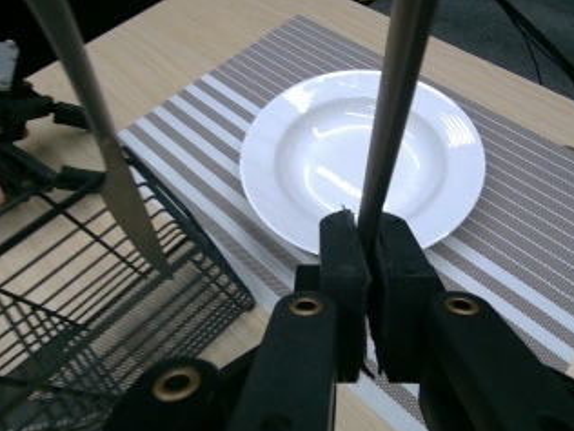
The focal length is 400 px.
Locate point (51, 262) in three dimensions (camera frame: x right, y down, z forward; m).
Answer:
(-0.203, 0.041, 0.362)

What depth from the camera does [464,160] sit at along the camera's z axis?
0.323 m

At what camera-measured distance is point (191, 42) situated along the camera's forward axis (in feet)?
1.670

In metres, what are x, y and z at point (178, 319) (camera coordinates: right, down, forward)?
(-0.084, 0.081, 0.319)

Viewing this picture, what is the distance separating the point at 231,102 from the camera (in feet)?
1.449

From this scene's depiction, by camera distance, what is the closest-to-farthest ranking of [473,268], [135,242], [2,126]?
[135,242], [473,268], [2,126]

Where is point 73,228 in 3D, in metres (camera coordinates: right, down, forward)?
(-0.193, 0.012, 0.379)

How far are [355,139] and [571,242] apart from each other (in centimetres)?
20.9

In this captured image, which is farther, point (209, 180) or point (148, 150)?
point (148, 150)

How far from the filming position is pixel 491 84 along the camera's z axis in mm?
410

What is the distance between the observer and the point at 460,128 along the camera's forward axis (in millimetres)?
340

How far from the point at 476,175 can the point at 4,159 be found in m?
0.384

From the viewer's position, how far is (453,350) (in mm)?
58

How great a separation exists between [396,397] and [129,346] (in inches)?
7.96

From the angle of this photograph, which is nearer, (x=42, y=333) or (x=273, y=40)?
(x=42, y=333)

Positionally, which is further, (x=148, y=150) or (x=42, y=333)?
(x=148, y=150)

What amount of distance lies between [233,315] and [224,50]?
0.347 meters

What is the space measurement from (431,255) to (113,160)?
241 millimetres

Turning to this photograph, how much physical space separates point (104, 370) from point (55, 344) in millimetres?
43

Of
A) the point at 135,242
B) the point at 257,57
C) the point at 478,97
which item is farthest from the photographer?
the point at 257,57

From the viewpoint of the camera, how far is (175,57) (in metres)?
0.498

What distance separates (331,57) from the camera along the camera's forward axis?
462 mm

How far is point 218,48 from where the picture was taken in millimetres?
496
